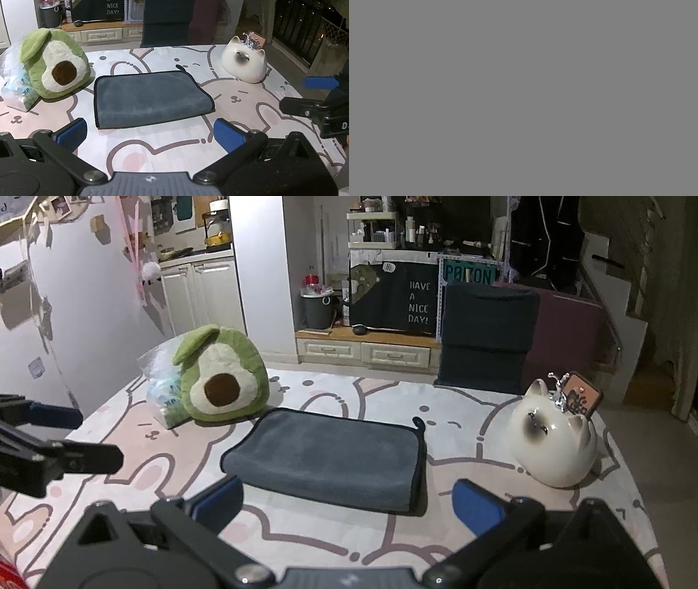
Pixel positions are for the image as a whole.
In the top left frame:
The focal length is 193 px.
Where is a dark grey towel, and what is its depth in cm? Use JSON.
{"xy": [151, 97], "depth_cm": 50.5}
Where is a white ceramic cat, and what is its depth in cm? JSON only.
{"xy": [244, 62], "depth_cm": 57.8}
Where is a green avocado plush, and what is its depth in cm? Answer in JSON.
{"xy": [56, 65], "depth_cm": 45.4}
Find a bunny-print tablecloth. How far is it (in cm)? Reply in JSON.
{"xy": [156, 147], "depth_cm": 39.8}
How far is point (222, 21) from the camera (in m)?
2.428
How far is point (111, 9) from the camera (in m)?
2.096
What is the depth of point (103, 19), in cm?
214.7
